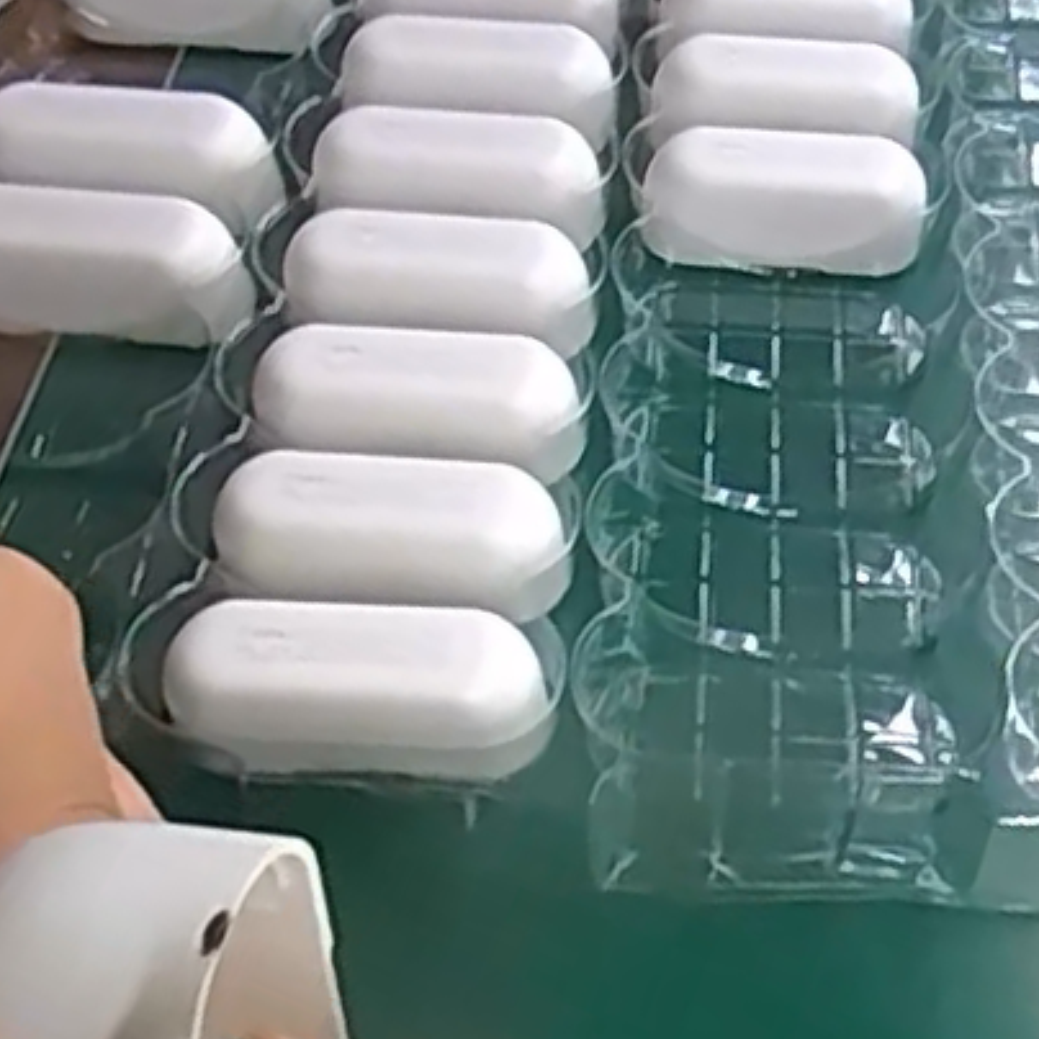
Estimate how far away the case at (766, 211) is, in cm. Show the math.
Endpoints: (639, 193), (927, 213)
True span ≈ 6.6 cm
Span in pixels = √((927 − 639)² + (213 − 193)²) = 289 px
Focal length ≈ 1440 px
Distance = focal length × true span / span in pixels = 1440 × 6.6 / 289 = 32.9 cm
